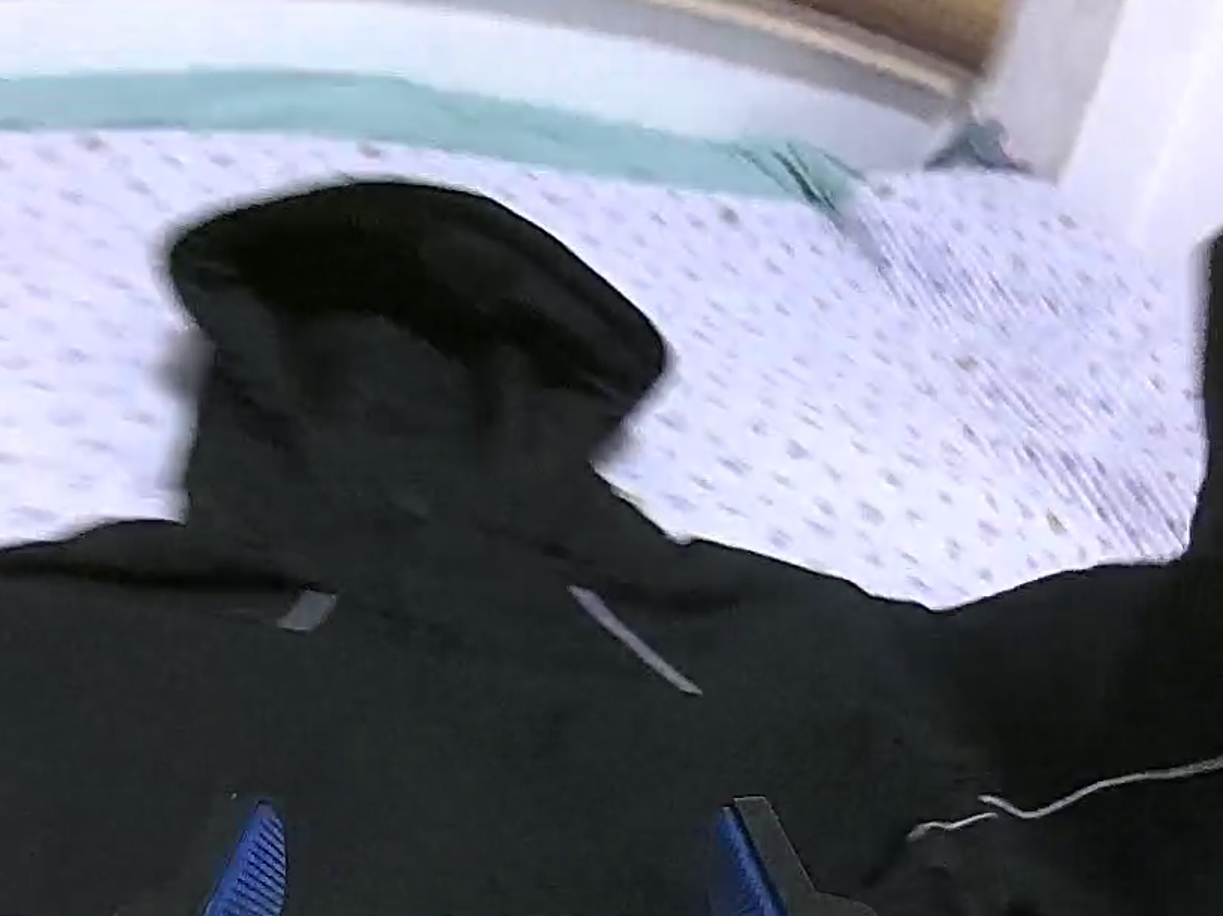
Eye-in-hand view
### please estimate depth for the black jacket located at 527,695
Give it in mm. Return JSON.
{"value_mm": 348}

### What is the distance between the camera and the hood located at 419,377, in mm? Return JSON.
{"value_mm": 496}

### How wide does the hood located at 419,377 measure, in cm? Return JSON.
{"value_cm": 24.6}

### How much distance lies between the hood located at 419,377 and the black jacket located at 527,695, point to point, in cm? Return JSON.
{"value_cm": 22.0}

